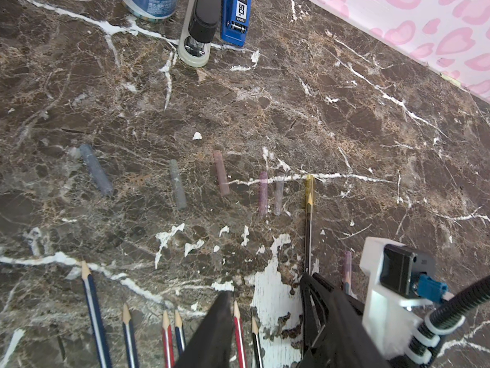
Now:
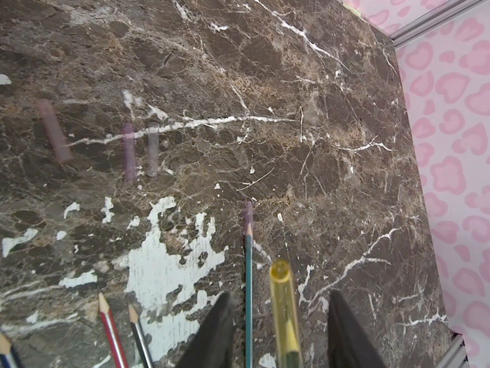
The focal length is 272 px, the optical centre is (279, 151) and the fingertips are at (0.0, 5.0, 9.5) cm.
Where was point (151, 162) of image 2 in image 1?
[276, 203]
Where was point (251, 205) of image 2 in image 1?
[350, 255]
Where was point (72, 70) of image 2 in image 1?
[234, 130]
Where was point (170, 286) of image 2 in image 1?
[281, 311]
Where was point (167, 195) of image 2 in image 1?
[285, 233]
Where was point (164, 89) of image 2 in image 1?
[289, 148]
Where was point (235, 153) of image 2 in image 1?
[338, 206]
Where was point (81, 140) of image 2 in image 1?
[234, 181]
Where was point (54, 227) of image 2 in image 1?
[213, 241]
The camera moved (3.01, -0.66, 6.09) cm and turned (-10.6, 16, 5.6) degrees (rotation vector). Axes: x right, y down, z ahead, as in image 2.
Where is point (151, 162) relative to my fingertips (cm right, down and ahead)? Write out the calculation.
Match in image 1: (276, 203)
Lens distortion: small
Corrected for the turn = (276, 203) rotated by (10.6, -16, -5.6) degrees = (201, 157)
Shift in x = 201 − 151 = 50 px
Pixels from centre = 201 − 279 = -78 px
Depth = (focal length × move right − pixels from centre × move ahead) ÷ shift = (272 × 3.01 − (-78) × 6.09) ÷ 50 = (818.72 − (-475.02)) ÷ 50 = 1293.74 ÷ 50 = 25.9 cm
Right of the camera = (x − centre x) × depth ÷ focal length = (151 − 279) × 25.9 ÷ 272 = -12.2 cm
Down from the camera = (y − centre y) × depth ÷ focal length = (162 − 151) × 25.9 ÷ 272 = 1.0 cm
Offset = (right, down, depth) − fingertips = (-12.2, 1.0, 25.9) − (0.0, 5.0, 9.5) = (-12.2, -4.0, 16.4) cm
Between the fingers? no
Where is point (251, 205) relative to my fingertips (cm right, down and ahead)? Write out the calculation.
Match in image 1: (350, 255)
Lens distortion: small
Corrected for the turn = (350, 255) rotated by (10.6, -16, -5.6) degrees = (277, 195)
Shift in x = 277 − 251 = 26 px
Pixels from centre = 277 − 279 = -2 px
Depth = (focal length × move right − pixels from centre × move ahead) ÷ shift = (272 × 3.01 − (-2) × 6.09) ÷ 26 = (818.72 − (-12.18)) ÷ 26 = 830.9 ÷ 26 = 32.0 cm
Right of the camera ≈ -3.3 cm
Down from the camera ≈ 5.9 cm
Offset = (right, down, depth) − fingertips = (-3.3, 5.9, 32.0) − (0.0, 5.0, 9.5) = (-3.3, 0.9, 22.5) cm
Between the fingers? no
